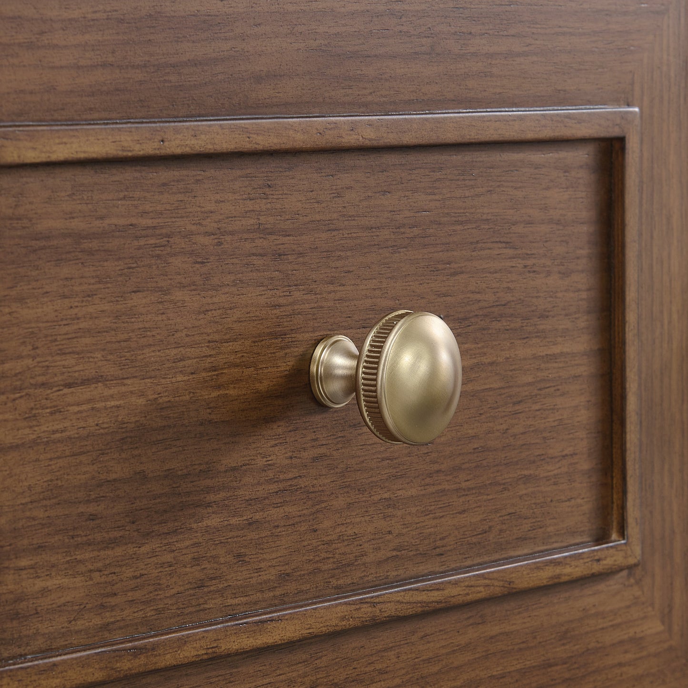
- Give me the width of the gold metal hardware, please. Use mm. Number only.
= 31
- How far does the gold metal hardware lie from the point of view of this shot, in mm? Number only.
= 282
